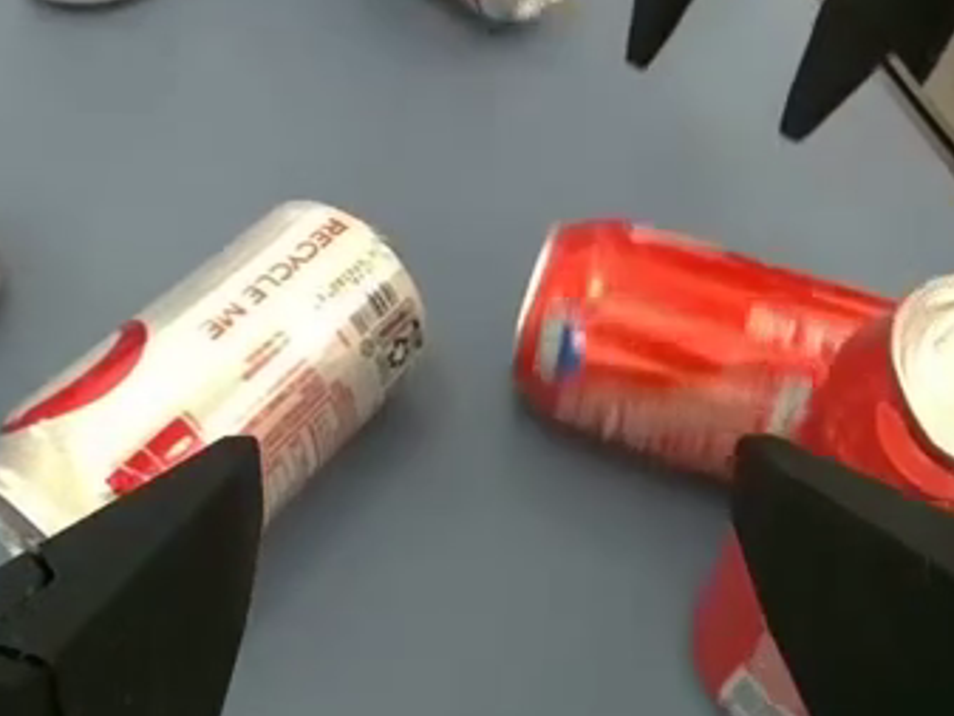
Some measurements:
Input: What advance is still needed to bring the fingertips level with the slim can at (677, 335)?
Output: 13.3cm
Input: What lateral correction lines the TCP up with the slim can at (677, 335)?
Output: right 6.0cm
